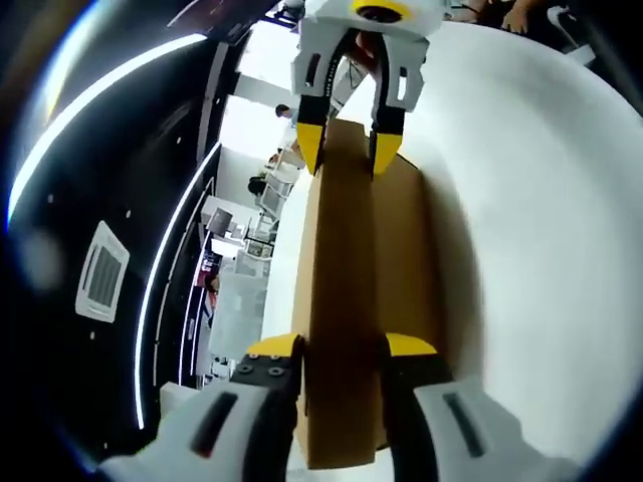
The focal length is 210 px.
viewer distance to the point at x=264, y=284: 1064 millimeters
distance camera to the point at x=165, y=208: 3230 millimeters
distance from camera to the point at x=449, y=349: 147 millimeters
